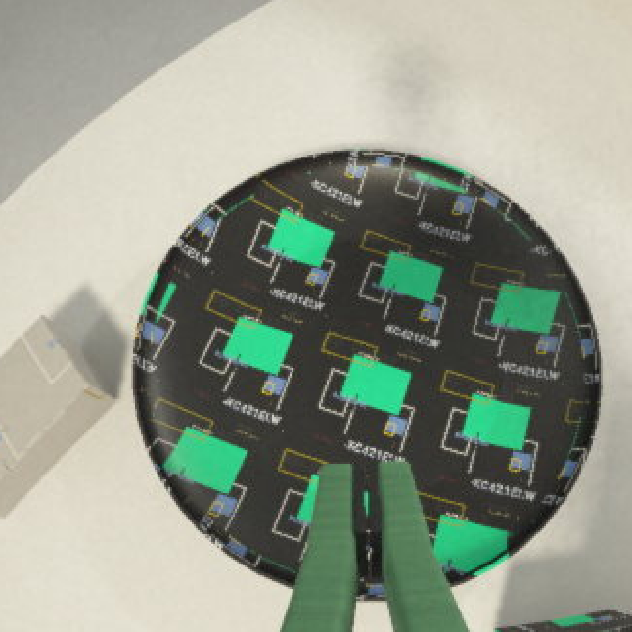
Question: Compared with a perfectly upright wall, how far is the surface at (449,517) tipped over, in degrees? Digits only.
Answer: 66

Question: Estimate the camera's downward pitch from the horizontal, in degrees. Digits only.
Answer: 68

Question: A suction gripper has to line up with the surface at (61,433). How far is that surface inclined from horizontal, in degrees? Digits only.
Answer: 90

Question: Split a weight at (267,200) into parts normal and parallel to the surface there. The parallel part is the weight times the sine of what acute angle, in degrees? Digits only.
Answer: 36

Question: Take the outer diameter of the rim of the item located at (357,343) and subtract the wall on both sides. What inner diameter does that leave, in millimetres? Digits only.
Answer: 219

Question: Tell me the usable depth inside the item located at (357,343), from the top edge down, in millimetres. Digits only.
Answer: 26

